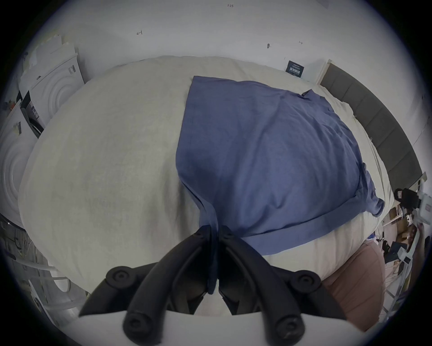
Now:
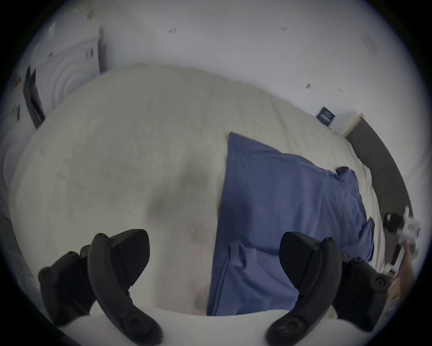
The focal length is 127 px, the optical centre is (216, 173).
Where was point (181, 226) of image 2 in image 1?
[162, 115]
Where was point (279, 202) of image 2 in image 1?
[235, 99]
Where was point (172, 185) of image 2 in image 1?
[156, 101]
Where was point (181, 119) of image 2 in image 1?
[159, 78]
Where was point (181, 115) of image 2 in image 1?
[159, 77]
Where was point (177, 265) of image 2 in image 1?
[158, 134]
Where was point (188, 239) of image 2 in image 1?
[166, 120]
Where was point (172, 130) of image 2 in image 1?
[153, 83]
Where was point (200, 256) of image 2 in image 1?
[175, 126]
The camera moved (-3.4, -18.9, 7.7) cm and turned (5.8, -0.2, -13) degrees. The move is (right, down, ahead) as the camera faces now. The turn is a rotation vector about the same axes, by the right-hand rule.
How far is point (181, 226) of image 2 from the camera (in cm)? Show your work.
Same point in image 1: (162, 115)
Lens distortion: too large to triangulate
Depth by eye: about 16.3 cm
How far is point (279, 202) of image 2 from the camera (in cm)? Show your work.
Same point in image 1: (235, 99)
Lens distortion: too large to triangulate
Depth by eye: about 21.4 cm
